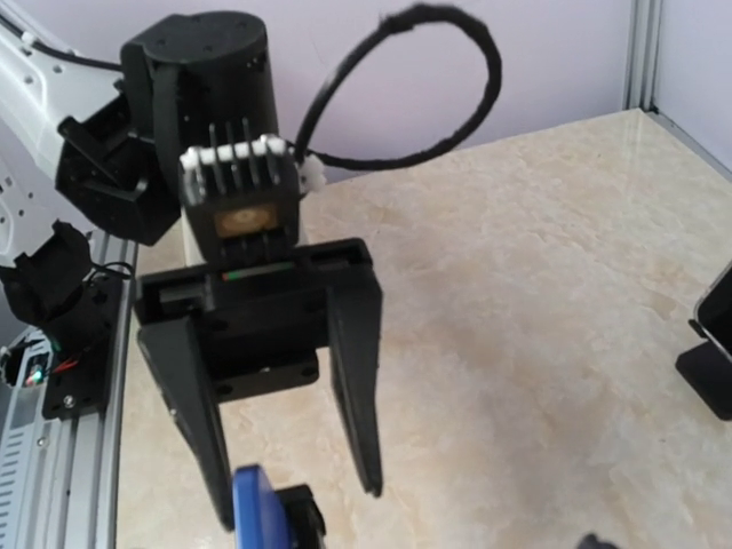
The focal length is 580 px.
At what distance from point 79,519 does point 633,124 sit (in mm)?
784

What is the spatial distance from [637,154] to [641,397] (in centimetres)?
36.6

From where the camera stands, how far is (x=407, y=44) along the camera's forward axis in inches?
27.16

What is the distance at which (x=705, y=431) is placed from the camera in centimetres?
40.5

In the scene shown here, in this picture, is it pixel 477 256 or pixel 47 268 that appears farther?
pixel 477 256

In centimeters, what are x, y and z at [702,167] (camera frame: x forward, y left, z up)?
(64.1, -41.5, 13.0)

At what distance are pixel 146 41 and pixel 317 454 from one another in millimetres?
332

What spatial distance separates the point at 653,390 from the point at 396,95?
0.477 m

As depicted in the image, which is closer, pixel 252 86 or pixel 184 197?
pixel 184 197

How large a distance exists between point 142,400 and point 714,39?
75.8cm

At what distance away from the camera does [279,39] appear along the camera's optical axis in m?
0.655

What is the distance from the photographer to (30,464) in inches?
19.14

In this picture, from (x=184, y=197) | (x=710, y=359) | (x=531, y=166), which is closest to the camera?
(x=184, y=197)

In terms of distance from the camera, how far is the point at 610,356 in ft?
1.556

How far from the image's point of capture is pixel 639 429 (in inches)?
16.50

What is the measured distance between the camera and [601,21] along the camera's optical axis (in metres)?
0.716

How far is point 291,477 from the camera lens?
17.49 inches

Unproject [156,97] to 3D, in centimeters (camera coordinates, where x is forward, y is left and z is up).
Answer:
(23.5, 8.7, 7.5)

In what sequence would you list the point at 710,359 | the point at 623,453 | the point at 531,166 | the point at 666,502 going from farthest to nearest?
the point at 531,166
the point at 710,359
the point at 623,453
the point at 666,502

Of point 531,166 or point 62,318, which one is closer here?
point 62,318

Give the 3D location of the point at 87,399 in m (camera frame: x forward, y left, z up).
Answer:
(0.528, 0.264, -0.121)

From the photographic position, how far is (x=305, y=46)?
667 millimetres

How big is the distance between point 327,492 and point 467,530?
4.31 inches
